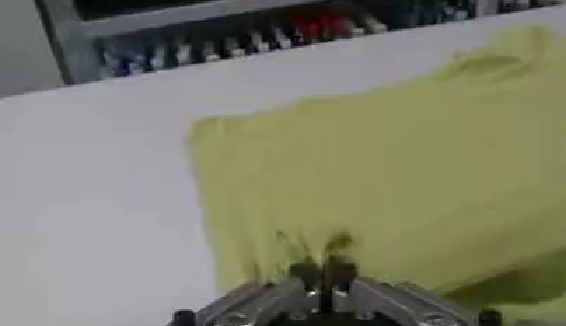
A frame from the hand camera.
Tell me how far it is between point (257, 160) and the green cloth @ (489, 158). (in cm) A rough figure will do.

18 centimeters

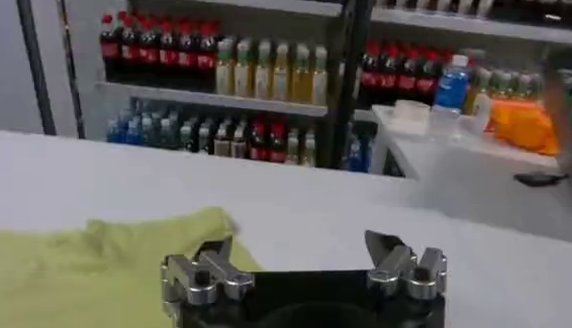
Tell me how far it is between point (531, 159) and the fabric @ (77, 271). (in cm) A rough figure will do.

91 centimeters

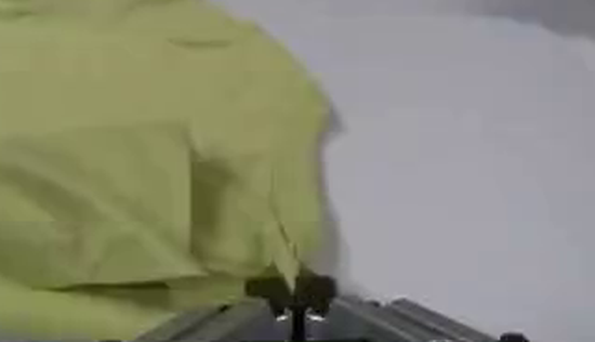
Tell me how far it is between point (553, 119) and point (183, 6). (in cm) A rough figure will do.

28 centimeters

